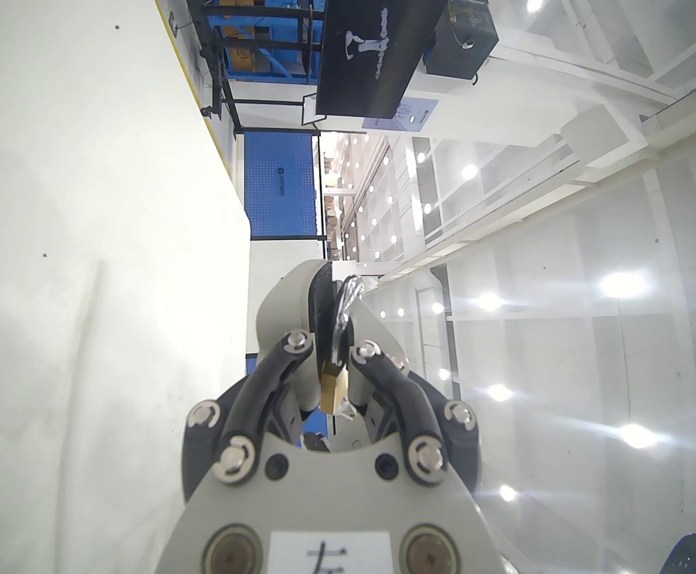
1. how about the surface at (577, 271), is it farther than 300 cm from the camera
Yep.
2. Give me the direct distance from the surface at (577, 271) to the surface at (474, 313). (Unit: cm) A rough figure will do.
It's about 312 cm.
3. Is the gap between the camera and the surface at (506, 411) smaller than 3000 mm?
Nope.
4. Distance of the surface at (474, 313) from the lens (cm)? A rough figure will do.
Its depth is about 838 cm.
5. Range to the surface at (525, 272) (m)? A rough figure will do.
It's 6.85 m away.
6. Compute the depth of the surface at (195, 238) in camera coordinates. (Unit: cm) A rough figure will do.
Roughly 34 cm.
